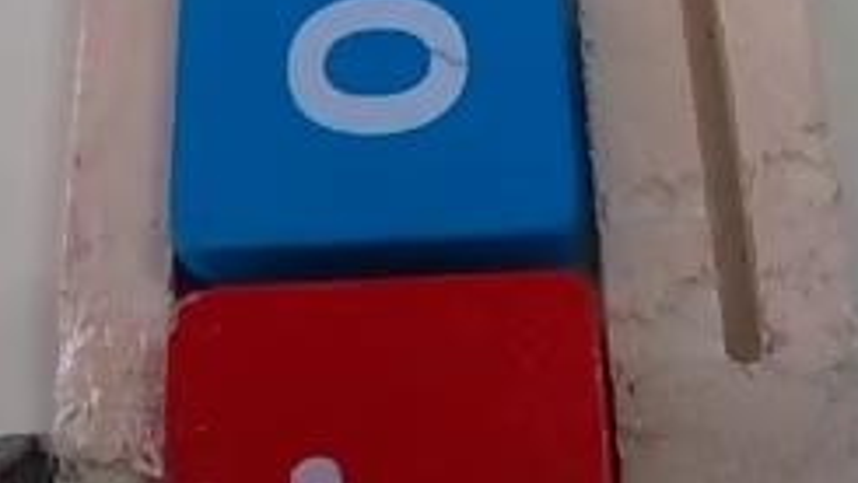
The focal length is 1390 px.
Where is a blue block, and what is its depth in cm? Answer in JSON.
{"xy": [376, 61], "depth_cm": 10.5}
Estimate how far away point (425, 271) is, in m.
0.099
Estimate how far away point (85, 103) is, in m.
0.112
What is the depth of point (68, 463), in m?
0.100
